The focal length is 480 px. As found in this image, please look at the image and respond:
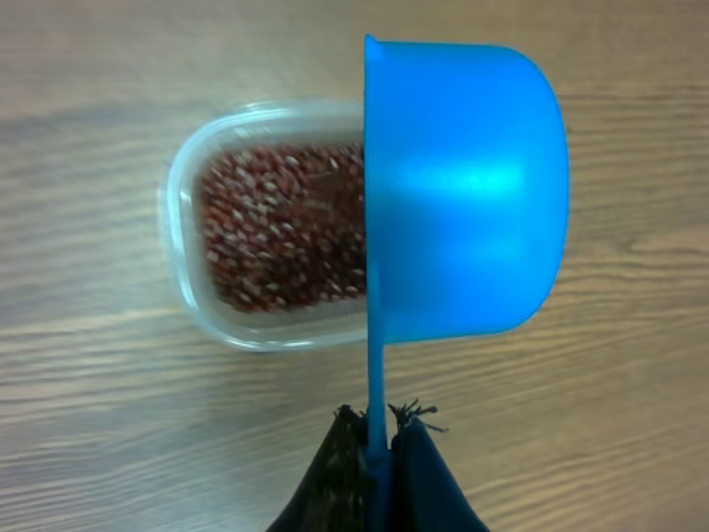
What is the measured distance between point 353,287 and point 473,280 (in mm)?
191

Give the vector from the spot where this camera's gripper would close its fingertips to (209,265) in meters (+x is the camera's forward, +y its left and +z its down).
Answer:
(0.151, 0.079, -0.035)

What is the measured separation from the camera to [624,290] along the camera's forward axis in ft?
1.205

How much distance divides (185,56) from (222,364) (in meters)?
0.184

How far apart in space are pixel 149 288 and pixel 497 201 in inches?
9.69

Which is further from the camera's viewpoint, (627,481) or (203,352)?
(627,481)

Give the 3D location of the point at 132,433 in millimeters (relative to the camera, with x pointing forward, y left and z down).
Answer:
(292, 130, 99)

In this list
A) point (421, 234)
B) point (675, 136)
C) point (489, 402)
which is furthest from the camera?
point (675, 136)

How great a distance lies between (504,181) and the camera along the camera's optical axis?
0.094 meters

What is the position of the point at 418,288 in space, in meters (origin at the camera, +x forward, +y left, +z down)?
(0.096, -0.013, 0.005)

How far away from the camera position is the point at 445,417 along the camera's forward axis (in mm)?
337

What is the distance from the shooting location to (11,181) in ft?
0.887

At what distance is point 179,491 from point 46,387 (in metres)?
0.097

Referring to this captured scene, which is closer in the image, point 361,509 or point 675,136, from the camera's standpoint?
point 361,509

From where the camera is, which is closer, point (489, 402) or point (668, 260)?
point (489, 402)

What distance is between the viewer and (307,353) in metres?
0.312

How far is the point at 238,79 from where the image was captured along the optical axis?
0.294 m

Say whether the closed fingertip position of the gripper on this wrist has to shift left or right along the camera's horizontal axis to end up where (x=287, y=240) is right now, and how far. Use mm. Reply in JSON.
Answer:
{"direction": "left", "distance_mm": 45}

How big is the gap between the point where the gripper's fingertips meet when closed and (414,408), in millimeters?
248

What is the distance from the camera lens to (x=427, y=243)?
93 millimetres

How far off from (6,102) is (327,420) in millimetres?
257

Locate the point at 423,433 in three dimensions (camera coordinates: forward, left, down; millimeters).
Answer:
(80, -12, 28)

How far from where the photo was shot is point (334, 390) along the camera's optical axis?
1.042ft

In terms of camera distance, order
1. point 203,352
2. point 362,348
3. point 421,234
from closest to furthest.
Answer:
1. point 421,234
2. point 203,352
3. point 362,348

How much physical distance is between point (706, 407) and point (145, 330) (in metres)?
0.451

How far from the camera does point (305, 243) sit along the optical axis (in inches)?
10.96

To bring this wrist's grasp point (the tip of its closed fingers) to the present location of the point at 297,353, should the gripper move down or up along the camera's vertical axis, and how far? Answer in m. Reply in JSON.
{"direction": "down", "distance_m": 0.022}
